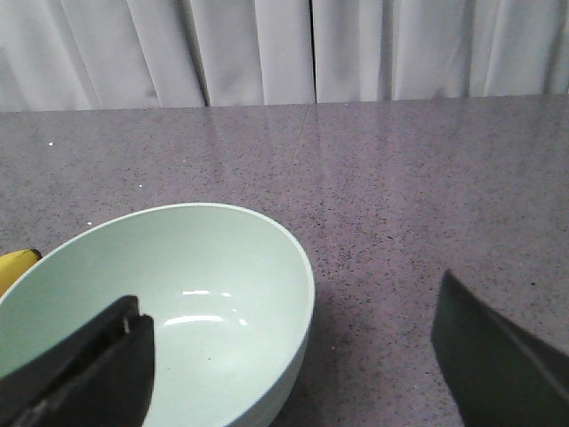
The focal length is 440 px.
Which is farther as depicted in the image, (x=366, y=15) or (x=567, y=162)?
(x=366, y=15)

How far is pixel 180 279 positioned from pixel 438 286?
21.8 centimetres

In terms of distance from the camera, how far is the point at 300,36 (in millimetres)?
671

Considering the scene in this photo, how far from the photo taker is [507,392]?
0.269 feet

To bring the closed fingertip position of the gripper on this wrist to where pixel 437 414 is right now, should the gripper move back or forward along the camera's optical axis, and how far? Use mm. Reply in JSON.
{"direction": "forward", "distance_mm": 169}

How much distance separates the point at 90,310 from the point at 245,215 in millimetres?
134

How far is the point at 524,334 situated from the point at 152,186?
0.51 m

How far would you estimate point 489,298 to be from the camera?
36.0cm

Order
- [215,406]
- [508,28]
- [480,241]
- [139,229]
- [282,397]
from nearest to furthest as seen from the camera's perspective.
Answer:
[282,397]
[215,406]
[139,229]
[480,241]
[508,28]

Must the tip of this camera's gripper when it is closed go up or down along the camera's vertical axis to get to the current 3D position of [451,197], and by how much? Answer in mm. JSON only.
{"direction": "up", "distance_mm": 38}

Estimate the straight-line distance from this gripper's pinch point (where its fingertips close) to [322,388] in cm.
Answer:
21.6

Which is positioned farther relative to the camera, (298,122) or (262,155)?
(298,122)

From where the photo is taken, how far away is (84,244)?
322mm

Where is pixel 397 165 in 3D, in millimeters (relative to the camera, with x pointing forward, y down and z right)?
(543, -47, 144)

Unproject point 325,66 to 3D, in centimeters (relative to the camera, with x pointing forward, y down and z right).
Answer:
(69.0, -21.5, 6.9)

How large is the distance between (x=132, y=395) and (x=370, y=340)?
26.1 cm

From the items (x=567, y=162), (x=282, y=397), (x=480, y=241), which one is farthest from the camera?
(x=567, y=162)

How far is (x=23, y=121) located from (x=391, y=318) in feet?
2.35

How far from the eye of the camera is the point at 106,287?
333 millimetres

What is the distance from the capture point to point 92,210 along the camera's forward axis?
518 millimetres

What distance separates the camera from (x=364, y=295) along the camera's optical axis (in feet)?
1.23

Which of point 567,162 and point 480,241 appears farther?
point 567,162

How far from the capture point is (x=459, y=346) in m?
0.10

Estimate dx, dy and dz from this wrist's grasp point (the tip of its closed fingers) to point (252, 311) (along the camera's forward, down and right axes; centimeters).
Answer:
(22.4, 5.2, -2.6)

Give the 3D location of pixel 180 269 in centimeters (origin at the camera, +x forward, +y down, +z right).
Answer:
(35.6, 5.4, -8.3)

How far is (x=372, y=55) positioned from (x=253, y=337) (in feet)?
1.63

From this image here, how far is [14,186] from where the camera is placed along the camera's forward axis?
57.9 centimetres
